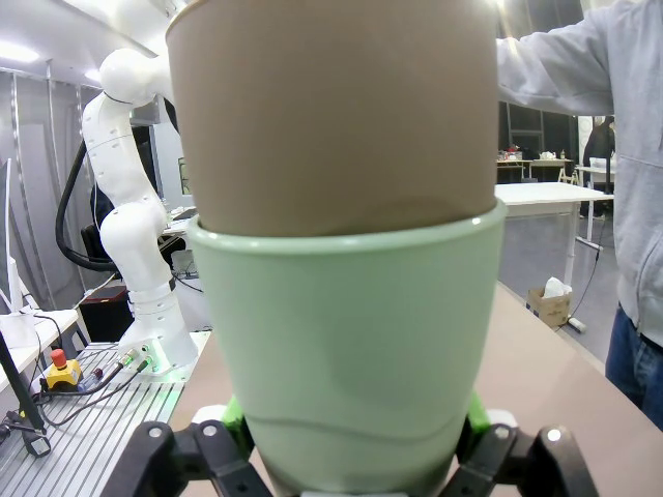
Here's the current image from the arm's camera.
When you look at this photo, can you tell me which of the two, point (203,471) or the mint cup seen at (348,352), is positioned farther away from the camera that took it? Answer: I'd go with point (203,471).
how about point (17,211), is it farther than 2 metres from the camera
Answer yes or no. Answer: Yes.
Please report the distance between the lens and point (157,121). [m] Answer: About 6.045 metres.
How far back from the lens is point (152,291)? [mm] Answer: It's 772 millimetres away.
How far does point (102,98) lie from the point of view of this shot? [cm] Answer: 62.6 centimetres or so.
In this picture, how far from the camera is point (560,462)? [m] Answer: The depth is 0.070 metres.
